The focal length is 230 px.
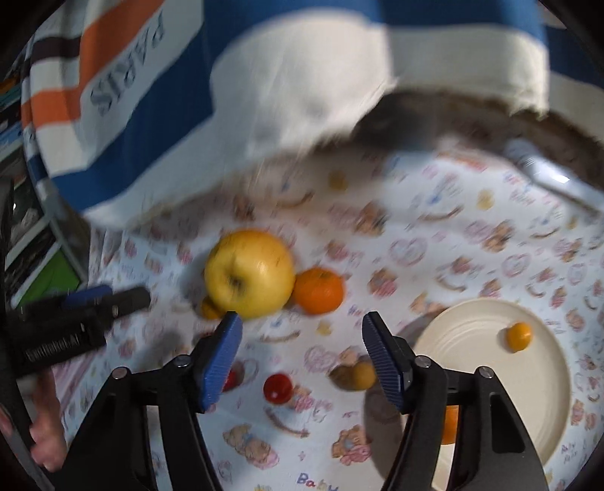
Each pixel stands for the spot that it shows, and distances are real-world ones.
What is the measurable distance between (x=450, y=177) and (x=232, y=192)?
0.206m

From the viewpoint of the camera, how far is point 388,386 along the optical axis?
2.98 inches

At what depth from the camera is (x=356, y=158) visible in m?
0.172

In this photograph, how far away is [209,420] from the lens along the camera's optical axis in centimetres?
15.0

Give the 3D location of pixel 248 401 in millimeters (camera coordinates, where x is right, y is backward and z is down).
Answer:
(-45, -165, 124)

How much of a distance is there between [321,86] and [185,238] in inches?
11.12

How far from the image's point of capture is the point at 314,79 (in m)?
0.061

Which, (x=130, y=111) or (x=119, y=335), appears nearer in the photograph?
(x=130, y=111)

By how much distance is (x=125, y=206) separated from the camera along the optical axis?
0.634 ft

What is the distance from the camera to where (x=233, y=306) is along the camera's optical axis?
19.5 centimetres

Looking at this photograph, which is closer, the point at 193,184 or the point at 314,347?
the point at 193,184

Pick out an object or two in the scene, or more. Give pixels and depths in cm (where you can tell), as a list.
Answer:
- small orange fruit [519,336]
- cream plate [472,359]: 15.1 cm
- big yellow apple [249,274]: 18.6 cm

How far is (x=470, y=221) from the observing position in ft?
0.539

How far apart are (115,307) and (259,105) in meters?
0.142

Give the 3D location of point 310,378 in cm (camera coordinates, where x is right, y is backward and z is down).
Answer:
(0.7, -17.8, 10.5)

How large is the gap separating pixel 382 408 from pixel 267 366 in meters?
0.107

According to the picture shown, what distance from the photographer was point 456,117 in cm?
19.9
